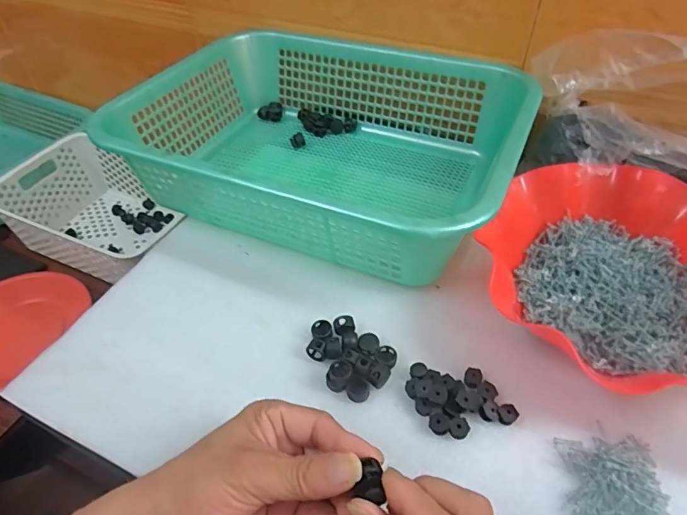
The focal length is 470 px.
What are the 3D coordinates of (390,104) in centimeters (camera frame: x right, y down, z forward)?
(5.8, -18.9, 57.7)

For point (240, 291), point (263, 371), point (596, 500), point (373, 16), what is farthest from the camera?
point (373, 16)

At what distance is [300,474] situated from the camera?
246 mm

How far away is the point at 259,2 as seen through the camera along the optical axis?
0.602 meters

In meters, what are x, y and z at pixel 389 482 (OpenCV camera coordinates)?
(0.023, 0.112, 0.233)

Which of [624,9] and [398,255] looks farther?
[624,9]

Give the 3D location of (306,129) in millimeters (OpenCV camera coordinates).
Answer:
(-47, -164, 600)

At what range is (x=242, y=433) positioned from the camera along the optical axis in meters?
0.273

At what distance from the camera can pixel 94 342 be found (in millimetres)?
394

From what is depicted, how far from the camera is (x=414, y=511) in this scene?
21.5 centimetres

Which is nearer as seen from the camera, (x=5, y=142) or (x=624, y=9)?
(x=624, y=9)

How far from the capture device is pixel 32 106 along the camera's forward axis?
1.018 m

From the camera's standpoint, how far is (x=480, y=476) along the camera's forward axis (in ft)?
1.017

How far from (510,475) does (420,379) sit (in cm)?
8.4

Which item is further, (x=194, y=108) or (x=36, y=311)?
(x=36, y=311)

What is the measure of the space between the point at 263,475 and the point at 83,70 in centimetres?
118.4

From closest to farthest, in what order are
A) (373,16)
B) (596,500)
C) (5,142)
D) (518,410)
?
(596,500)
(518,410)
(373,16)
(5,142)

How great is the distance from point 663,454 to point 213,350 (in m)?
0.334

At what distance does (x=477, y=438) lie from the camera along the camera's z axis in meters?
0.324

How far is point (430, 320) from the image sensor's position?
397mm

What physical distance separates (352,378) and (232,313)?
129 mm

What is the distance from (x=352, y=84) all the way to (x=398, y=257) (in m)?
0.303

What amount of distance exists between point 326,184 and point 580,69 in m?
0.275
